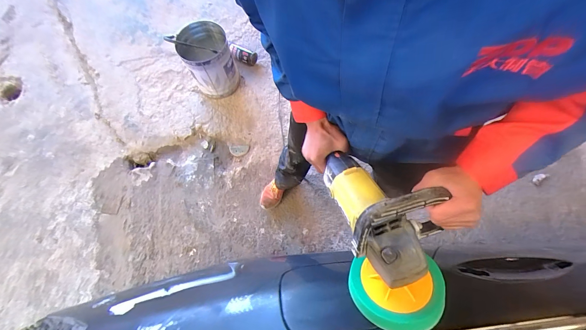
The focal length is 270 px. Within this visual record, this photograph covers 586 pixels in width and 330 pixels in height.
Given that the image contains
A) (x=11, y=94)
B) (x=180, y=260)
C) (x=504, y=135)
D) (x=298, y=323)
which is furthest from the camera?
(x=11, y=94)

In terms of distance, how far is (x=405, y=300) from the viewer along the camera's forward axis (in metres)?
0.448

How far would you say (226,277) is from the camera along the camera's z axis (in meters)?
0.630

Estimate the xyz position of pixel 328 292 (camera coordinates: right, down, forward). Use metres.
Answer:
(0.071, 0.254, 0.539)

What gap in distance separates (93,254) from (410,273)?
1678 millimetres

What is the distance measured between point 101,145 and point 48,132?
0.346 meters

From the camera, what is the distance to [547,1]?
177 millimetres

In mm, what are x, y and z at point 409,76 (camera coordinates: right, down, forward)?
(113, -86, 263)

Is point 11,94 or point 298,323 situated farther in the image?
point 11,94

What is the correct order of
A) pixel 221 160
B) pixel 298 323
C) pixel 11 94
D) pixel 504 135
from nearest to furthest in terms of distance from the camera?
pixel 504 135 → pixel 298 323 → pixel 221 160 → pixel 11 94

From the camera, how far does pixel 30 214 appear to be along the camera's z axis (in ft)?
4.953

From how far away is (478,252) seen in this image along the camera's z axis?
142.2 centimetres

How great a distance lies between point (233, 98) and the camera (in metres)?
1.715

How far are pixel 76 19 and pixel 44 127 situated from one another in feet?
3.029

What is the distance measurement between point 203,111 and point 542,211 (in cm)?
202.6

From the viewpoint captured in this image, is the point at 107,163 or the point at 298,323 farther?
the point at 107,163

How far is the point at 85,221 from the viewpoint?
5.061ft

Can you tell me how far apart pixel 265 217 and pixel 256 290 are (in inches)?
38.16

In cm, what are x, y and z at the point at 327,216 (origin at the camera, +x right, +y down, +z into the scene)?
(19.2, 28.6, 151.3)

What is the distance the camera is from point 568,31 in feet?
0.655

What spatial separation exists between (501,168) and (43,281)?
6.589 ft

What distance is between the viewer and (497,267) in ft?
1.834

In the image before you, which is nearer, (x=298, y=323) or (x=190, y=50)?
(x=298, y=323)
